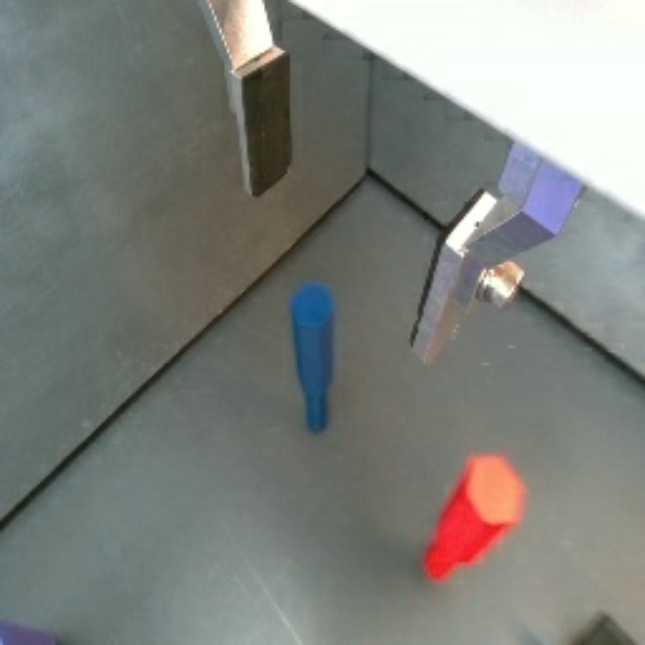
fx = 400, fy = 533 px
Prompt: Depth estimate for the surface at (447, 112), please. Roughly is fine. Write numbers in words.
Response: thirty-five centimetres

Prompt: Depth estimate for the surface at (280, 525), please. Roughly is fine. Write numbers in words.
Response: twenty-five centimetres

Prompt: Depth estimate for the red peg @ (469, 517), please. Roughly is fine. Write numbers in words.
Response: sixteen centimetres

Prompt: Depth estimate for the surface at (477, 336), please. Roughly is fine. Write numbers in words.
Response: thirty-one centimetres

